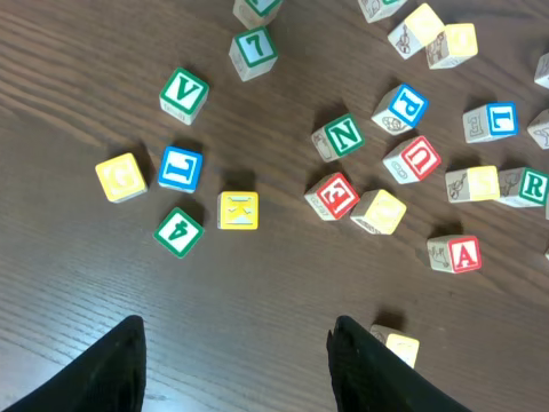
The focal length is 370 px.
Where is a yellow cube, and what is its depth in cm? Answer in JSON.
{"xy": [236, 204], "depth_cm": 30.0}
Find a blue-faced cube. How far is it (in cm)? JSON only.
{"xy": [180, 172], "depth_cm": 29.4}
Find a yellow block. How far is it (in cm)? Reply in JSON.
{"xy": [482, 177], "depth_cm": 33.3}
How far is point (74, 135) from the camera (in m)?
0.31
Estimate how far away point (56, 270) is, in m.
0.31
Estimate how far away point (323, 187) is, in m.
0.31
